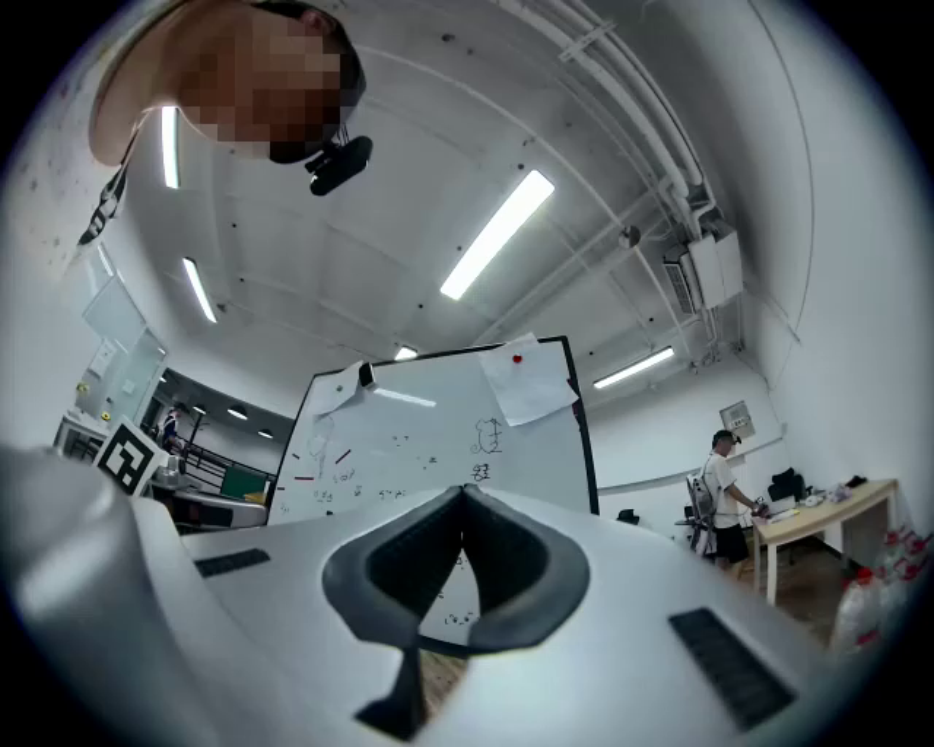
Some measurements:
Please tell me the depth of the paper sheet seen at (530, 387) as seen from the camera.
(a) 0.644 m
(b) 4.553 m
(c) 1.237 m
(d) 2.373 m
a

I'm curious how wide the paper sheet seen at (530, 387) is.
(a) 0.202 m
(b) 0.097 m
a

